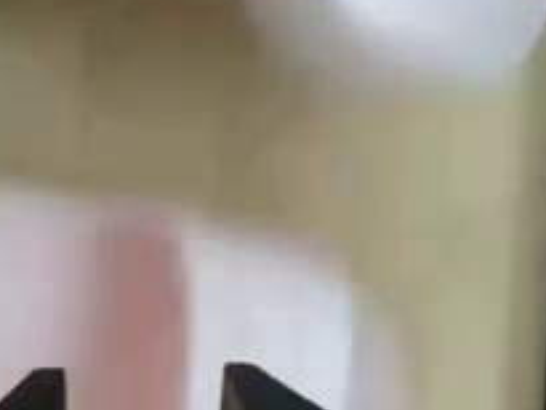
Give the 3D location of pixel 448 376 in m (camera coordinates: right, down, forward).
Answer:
(0.062, 0.064, 0.340)

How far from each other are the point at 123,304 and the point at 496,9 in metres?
0.114

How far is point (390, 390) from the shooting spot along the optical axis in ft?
1.061

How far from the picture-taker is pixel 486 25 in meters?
0.227

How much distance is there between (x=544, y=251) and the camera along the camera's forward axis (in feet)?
1.197

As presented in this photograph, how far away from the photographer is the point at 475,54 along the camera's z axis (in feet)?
0.738

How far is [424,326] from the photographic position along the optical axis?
1.083 ft

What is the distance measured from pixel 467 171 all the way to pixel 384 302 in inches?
2.29

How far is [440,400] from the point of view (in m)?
0.339

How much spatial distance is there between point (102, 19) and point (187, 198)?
0.059 metres

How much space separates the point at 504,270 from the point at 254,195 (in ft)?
0.385

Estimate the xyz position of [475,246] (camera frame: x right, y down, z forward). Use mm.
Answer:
(71, 16, 343)

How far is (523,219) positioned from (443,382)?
0.226ft

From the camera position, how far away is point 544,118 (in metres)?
0.360

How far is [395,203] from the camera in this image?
0.319 meters

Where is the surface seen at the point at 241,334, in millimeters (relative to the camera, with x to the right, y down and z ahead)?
(-8, 31, 211)

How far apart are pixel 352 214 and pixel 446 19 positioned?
0.102 metres

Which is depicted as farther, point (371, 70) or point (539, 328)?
point (539, 328)

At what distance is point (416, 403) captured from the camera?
13.06 inches
